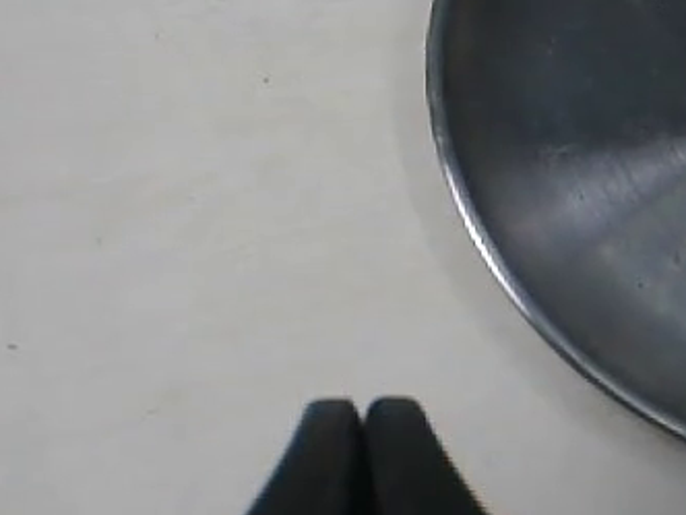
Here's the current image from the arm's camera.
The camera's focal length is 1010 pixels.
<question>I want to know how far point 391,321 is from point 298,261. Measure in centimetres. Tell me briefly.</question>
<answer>~2.8 centimeters</answer>
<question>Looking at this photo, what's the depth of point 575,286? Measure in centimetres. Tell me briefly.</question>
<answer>Roughly 26.4 centimeters from the viewpoint.</answer>
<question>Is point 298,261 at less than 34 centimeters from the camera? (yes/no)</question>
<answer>Yes</answer>
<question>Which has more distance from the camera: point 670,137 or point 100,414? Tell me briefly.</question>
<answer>I think point 670,137.</answer>
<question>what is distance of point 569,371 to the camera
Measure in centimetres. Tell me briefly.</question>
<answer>26.1 centimeters from the camera.</answer>
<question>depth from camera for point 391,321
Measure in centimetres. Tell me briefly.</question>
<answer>Roughly 25.7 centimeters.</answer>
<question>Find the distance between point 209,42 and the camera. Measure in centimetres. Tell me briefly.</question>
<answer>Point 209,42 sits about 27.6 centimeters away.</answer>
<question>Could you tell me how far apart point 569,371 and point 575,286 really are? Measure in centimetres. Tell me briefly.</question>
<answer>Best guess: 2.2 centimeters.</answer>
